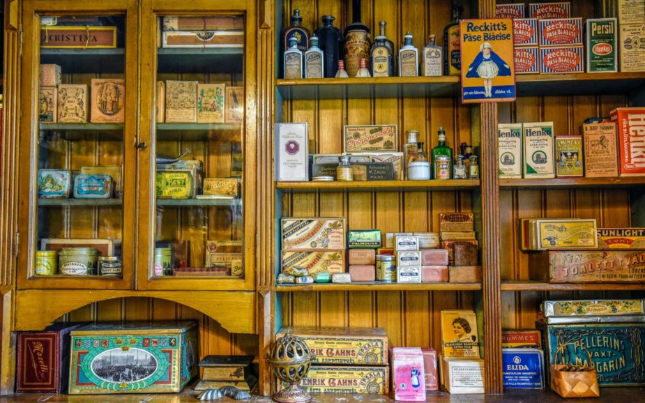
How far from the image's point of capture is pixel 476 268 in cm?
238

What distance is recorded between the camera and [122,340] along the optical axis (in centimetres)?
232

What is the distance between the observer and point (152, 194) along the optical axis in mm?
2310

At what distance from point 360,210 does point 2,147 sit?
163 cm

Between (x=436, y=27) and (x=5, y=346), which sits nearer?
(x=5, y=346)

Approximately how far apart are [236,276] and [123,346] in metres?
0.57

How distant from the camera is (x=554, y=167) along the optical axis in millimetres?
2459

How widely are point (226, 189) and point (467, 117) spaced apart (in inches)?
47.7

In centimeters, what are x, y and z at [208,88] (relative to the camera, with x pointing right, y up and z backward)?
(-50, 50, -239)

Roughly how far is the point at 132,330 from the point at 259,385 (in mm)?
602

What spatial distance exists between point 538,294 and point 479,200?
602 mm

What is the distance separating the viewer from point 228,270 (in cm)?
233

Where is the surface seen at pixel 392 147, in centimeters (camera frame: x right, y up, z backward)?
(34, 26, -264)

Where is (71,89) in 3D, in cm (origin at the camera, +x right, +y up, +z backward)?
(-111, 50, -238)

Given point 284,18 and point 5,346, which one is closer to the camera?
point 5,346

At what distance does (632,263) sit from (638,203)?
0.34 meters

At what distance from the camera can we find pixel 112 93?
237 cm

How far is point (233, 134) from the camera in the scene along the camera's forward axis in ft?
7.78

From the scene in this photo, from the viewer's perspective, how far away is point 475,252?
242 centimetres

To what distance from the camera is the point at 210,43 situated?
2.40 m
